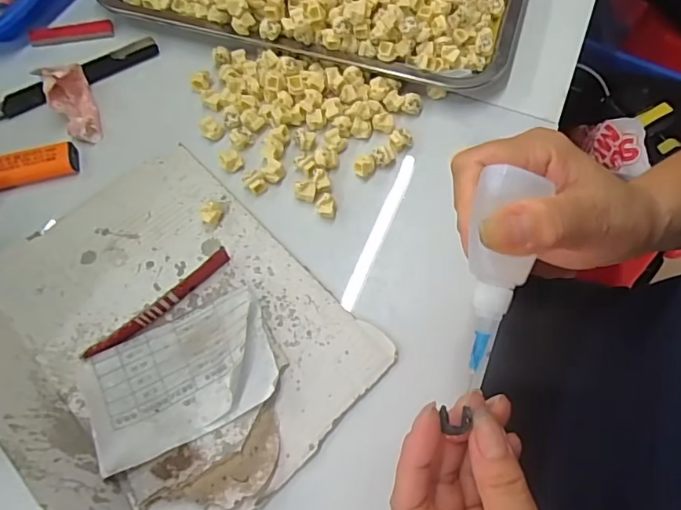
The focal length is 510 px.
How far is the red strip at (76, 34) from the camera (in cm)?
42.7
